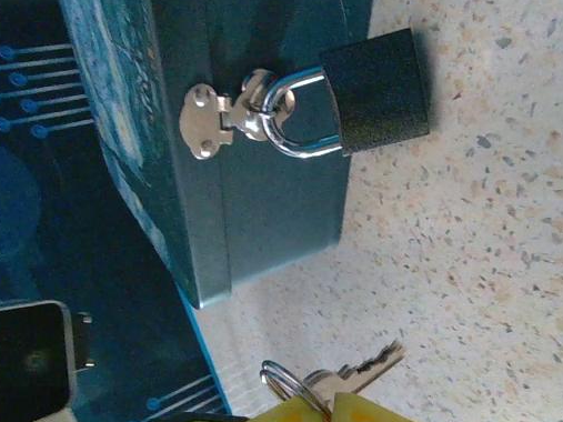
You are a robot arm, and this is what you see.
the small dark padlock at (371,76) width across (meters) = 0.03
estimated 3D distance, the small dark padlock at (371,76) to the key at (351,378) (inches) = 3
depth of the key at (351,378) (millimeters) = 100
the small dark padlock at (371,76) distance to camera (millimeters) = 127
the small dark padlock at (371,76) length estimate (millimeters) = 49
